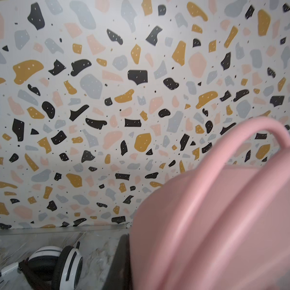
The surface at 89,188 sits 55.2 centimeters from the camera.
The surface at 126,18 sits 39.9 centimeters from the camera.
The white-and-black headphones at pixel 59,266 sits 37.2 centimeters from the camera.
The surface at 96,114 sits 46.4 centimeters from the camera.
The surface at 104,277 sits 45.4 centimeters from the camera.
